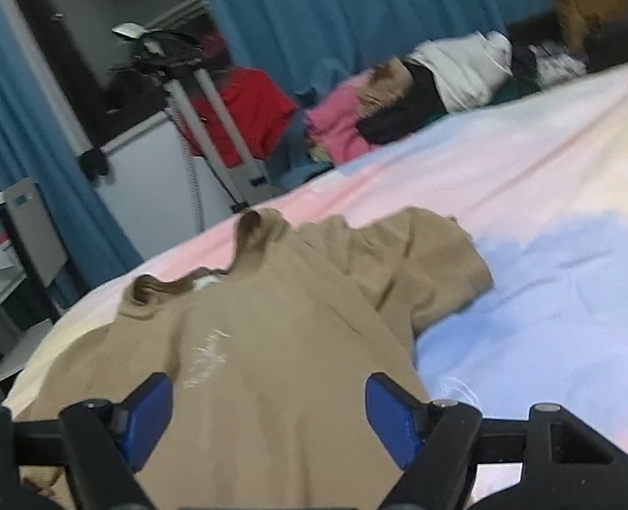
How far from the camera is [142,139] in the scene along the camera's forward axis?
70.65 inches

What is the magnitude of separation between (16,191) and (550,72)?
1.789 m

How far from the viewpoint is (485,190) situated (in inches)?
20.30

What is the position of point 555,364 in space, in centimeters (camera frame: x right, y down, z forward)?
(16.8, 7.3, 28.8)

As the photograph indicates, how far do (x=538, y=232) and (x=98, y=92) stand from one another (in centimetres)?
196.1

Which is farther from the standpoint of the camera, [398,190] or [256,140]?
[256,140]

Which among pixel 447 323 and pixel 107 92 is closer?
pixel 447 323

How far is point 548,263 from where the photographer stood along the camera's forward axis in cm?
37.9

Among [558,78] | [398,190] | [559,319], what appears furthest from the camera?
[558,78]

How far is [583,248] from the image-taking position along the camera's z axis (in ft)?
1.222

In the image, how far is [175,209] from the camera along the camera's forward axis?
190.0 cm

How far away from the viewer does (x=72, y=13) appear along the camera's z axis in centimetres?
168.6

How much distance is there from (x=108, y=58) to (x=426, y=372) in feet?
6.538

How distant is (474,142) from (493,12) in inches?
51.92

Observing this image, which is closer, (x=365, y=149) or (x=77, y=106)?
(x=365, y=149)

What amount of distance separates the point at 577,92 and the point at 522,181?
0.294 meters

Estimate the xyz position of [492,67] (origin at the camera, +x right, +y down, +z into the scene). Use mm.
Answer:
(494, -510, 1143)

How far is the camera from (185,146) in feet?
5.947

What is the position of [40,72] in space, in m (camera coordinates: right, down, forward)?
(-1.152, -0.804, 1.656)

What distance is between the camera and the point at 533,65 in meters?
1.240

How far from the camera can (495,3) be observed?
60.89 inches

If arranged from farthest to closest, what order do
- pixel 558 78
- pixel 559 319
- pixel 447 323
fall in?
1. pixel 558 78
2. pixel 447 323
3. pixel 559 319

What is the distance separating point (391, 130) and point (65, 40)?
58.87 inches
